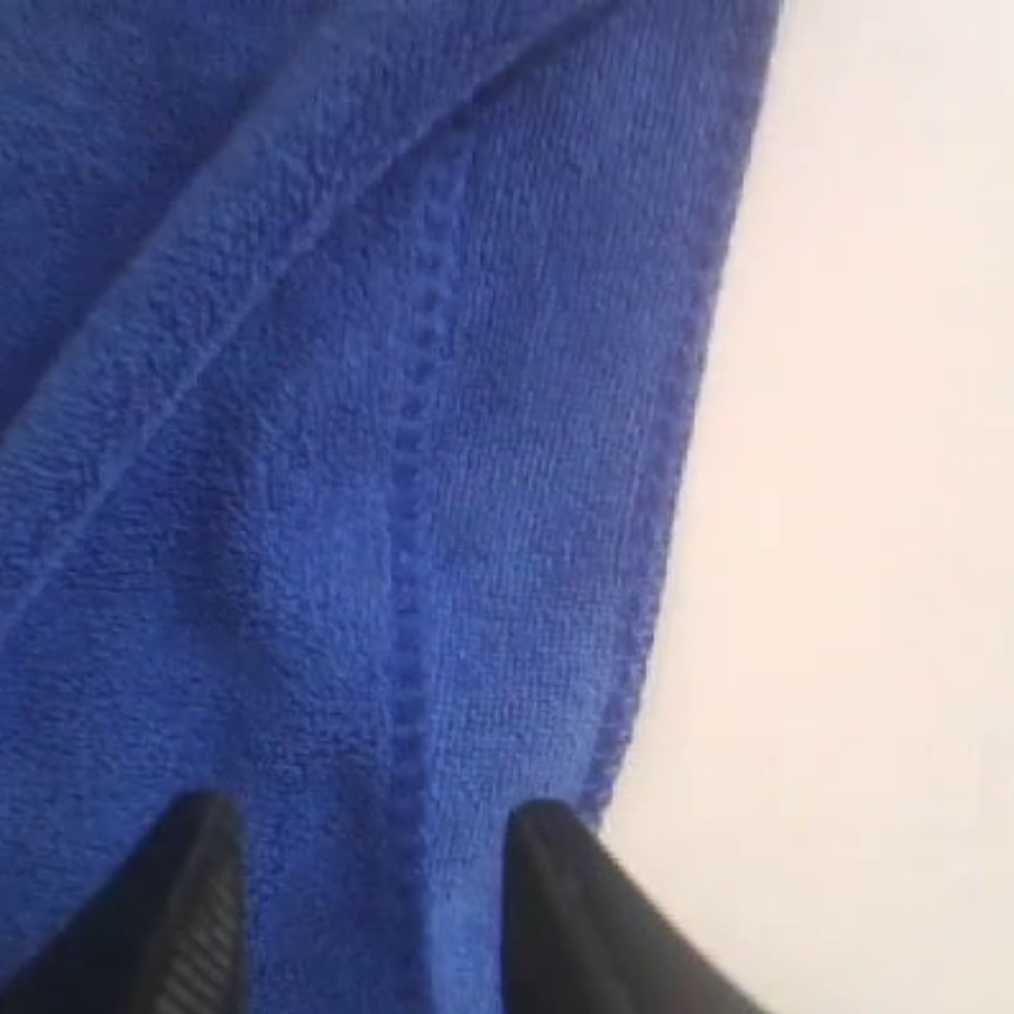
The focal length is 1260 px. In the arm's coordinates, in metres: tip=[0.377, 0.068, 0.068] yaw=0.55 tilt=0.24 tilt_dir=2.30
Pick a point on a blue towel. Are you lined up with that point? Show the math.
Blue towel: at (95, 409)
Where the gripper would land: (374, 752)
Gap right in the picture ≈ -0.033 m
Gap up in the picture ≈ 0.046 m
Picture right, in the arm's axes = (cos(yaw), sin(yaw)) = (cos(0.55), sin(0.55)) = (0.853, 0.523)
Picture up, in the arm's axes = (-sin(yaw), cos(yaw)) = (-0.523, 0.853)
Move = gap right × picture right + gap up × picture up = -0.033 × (0.853, 0.523) + 0.046 × (-0.523, 0.853) = (-0.052, 0.022) m
Target = tip + move = (0.377, 0.068) + (-0.052, 0.022) = (0.325, 0.090) m
Distance to move = √((-0.052)² + 0.022²) = 0.056 m
Lined up (within 0.02 m)? 0.056 ≥ 0.02, so no
